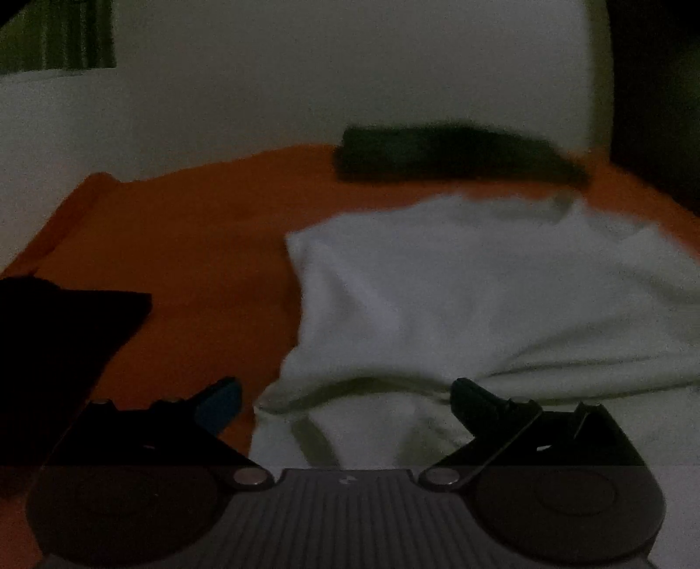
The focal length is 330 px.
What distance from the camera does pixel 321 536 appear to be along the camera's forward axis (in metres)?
0.047

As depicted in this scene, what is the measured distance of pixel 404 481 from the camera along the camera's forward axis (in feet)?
0.201

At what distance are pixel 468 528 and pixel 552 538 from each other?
16mm

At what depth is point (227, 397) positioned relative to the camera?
0.395 feet

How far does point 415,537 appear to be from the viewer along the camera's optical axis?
46 millimetres

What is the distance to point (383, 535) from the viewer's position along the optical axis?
0.047m

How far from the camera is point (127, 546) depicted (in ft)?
0.120

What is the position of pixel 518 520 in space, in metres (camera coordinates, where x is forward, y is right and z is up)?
(0.045, 0.030, -0.038)

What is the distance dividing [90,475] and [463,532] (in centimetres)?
7.7

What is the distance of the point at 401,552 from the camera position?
0.043 metres

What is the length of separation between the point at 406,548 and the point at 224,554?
0.030 meters

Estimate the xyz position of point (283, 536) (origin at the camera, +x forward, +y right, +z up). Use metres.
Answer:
(0.046, -0.011, -0.038)

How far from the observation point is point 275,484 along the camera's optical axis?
0.061 metres

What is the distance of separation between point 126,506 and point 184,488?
0.045 feet

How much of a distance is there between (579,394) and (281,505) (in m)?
0.230

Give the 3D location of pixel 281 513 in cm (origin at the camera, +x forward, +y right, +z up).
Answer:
(5.2, -1.3, -3.7)

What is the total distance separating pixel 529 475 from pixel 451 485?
1.8 cm

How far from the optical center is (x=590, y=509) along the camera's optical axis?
4.2cm
